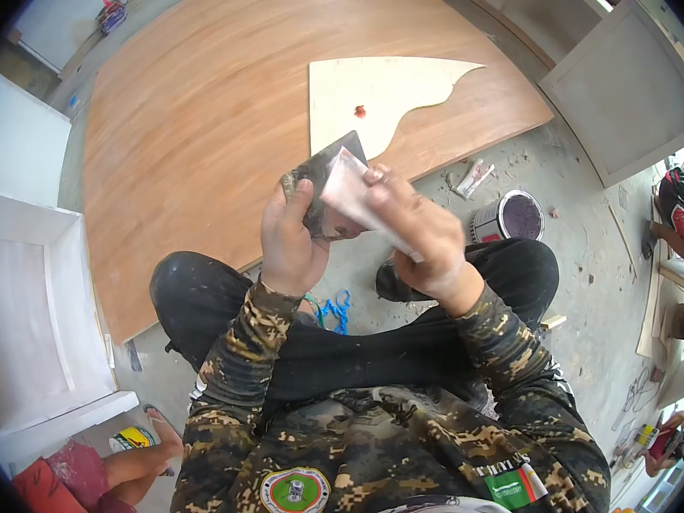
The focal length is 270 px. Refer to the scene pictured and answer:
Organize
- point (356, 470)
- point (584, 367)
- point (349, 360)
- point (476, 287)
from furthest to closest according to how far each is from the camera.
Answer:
point (584, 367) > point (349, 360) > point (476, 287) > point (356, 470)

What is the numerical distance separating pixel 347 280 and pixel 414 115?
543 mm

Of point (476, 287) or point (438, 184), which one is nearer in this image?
point (476, 287)

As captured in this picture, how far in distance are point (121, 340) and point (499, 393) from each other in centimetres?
111.0

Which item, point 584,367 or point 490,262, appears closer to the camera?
point 490,262

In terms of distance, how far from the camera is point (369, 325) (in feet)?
2.56

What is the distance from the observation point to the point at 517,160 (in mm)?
777

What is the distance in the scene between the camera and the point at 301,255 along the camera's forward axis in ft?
0.88

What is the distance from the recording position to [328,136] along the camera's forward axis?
0.71m

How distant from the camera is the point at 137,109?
2.392ft

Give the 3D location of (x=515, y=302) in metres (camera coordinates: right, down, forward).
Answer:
(0.281, 0.076, 0.359)

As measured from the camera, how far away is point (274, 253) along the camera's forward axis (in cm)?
25.6

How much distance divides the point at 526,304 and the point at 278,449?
1.329 ft

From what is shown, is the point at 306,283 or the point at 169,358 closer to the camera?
the point at 306,283

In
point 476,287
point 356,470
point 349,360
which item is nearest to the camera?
point 356,470

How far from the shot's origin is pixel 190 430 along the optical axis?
0.741 ft

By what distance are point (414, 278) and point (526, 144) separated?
0.94 m

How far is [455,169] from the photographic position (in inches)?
31.29

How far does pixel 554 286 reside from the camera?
34.0 centimetres

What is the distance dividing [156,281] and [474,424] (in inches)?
18.41

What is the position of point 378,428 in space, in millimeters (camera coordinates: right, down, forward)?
(40, 194, 250)

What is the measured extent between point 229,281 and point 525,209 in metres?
0.79

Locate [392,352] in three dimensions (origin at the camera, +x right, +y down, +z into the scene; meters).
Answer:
(0.076, 0.147, 0.383)
